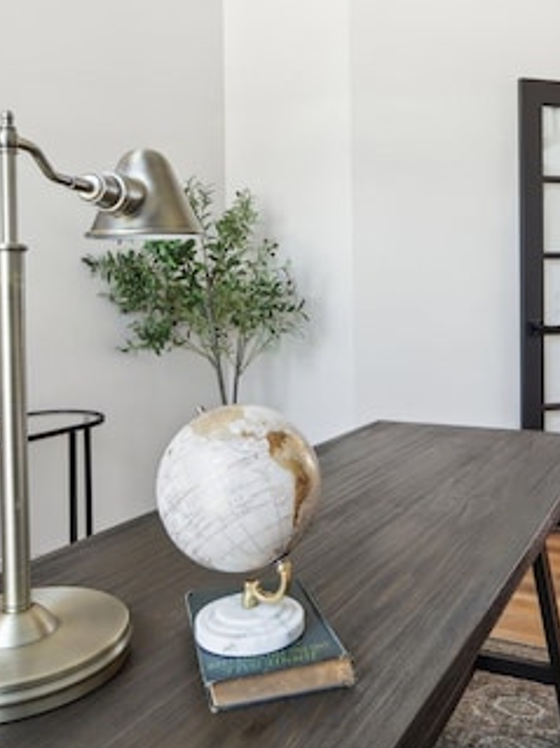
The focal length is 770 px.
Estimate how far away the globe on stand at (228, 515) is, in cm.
81.8
